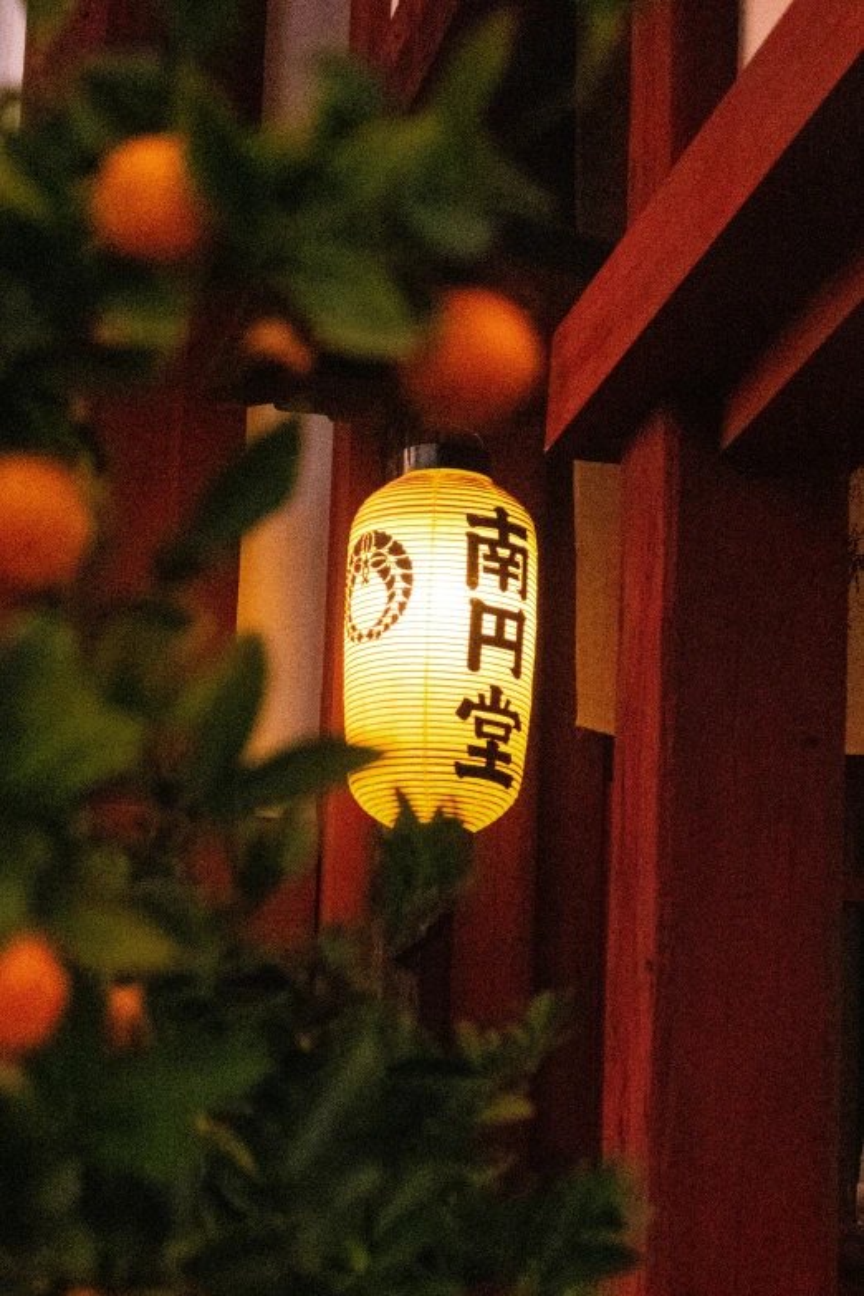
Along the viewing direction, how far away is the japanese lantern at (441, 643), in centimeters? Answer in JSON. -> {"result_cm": 300.7}
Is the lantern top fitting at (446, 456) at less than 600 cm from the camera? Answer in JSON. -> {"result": true}
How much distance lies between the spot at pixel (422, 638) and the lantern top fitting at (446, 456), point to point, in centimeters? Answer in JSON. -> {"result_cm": 27.1}
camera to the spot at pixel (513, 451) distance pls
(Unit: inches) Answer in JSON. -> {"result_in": 145.3}
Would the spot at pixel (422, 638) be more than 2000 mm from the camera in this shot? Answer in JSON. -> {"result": true}
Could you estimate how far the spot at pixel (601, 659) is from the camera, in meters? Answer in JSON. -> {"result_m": 3.375}
